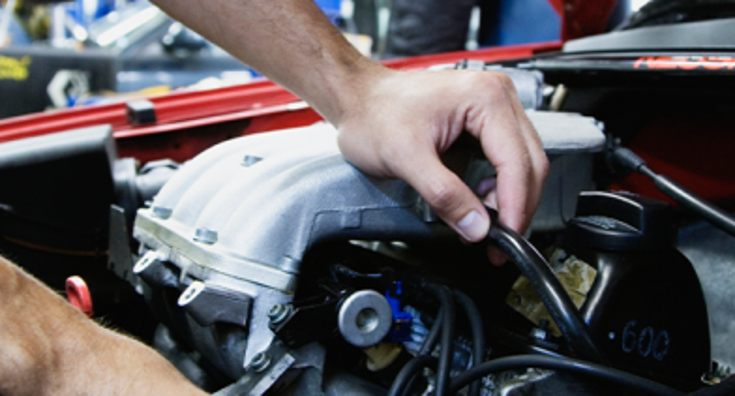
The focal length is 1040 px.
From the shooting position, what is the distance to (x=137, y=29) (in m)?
4.31

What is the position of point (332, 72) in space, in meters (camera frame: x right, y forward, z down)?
(-0.03, 1.03, -0.12)

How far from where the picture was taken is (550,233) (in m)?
1.07

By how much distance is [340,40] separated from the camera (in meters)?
1.05

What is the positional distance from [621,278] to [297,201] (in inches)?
11.3

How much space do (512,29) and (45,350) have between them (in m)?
2.99

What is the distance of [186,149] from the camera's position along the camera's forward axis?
5.19ft

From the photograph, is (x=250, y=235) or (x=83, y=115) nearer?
(x=250, y=235)

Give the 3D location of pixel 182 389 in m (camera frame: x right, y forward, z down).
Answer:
(-0.12, 0.69, 0.13)

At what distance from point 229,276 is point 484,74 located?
0.98ft

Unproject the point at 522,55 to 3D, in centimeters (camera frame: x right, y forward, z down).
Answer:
(23, 159, -22)

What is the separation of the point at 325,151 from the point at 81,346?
36 cm

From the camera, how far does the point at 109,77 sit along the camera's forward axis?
326 centimetres

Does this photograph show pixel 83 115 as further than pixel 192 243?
Yes

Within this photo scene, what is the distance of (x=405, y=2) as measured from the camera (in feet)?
11.0

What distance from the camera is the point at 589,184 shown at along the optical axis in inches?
43.1

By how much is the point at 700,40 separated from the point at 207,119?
730 millimetres

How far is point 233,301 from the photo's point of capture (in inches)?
33.7

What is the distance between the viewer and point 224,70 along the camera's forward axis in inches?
185

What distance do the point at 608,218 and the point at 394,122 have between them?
0.21 meters
